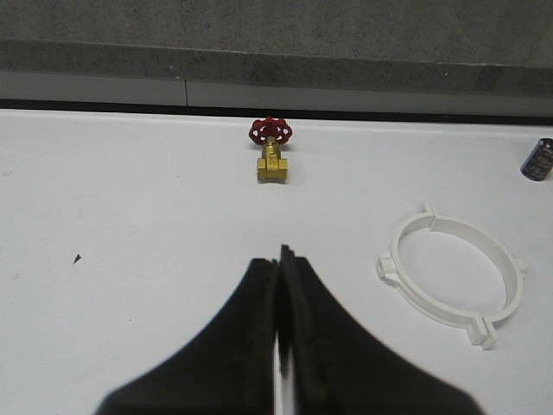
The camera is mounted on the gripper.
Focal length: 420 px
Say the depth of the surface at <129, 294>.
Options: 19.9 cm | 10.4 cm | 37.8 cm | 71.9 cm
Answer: 37.8 cm
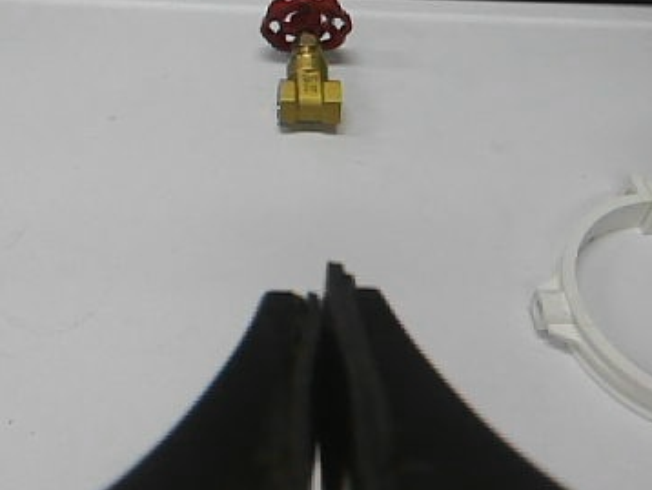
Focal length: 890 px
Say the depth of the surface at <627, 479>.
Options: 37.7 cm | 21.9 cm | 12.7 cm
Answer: 37.7 cm
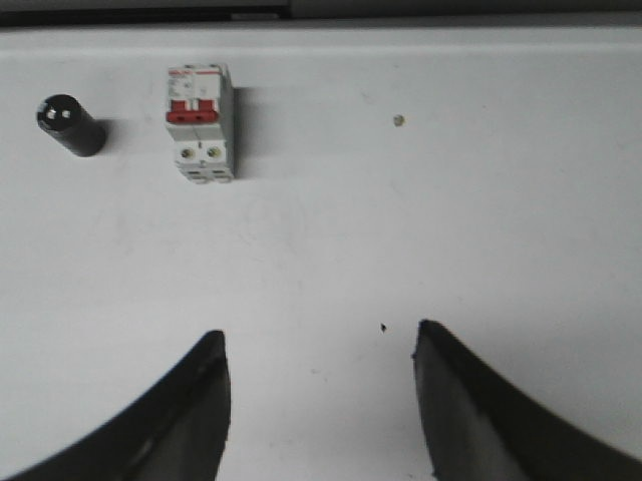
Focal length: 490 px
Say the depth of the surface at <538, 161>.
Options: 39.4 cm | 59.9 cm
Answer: 39.4 cm
